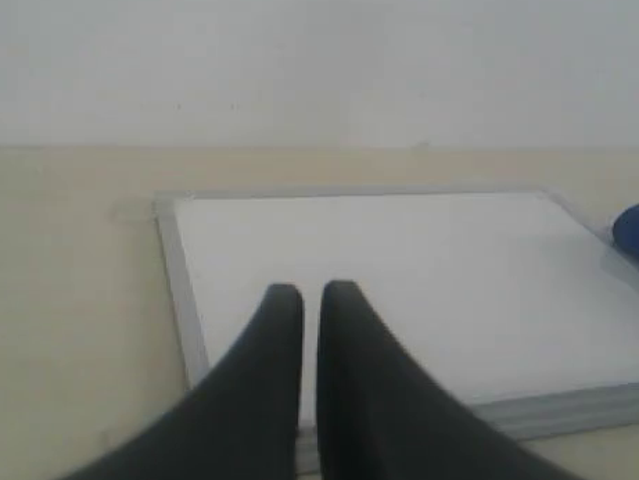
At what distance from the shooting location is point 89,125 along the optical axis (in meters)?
0.643

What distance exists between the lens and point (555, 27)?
27.45 inches

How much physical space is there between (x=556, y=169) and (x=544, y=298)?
0.920 ft

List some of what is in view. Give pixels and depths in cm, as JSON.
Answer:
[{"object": "whiteboard", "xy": [429, 282], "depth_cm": 53.6}]

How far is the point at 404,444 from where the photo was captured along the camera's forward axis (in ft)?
0.237

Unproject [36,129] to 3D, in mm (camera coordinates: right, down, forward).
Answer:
(-264, -103, 632)

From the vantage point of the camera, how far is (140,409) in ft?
1.280

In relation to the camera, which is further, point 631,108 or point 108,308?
point 631,108

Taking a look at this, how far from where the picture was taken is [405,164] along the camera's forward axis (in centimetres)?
73.1

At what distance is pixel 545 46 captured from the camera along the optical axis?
71.0cm

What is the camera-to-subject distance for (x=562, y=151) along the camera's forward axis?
818 mm

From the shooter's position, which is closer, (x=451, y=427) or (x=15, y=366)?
(x=451, y=427)

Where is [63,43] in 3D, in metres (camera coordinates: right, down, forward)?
(-0.225, -0.172, 0.588)

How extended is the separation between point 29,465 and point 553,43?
619 mm

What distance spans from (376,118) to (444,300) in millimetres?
270

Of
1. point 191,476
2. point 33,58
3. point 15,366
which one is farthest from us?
point 33,58

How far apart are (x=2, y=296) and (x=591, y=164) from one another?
638 millimetres

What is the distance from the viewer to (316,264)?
538 millimetres
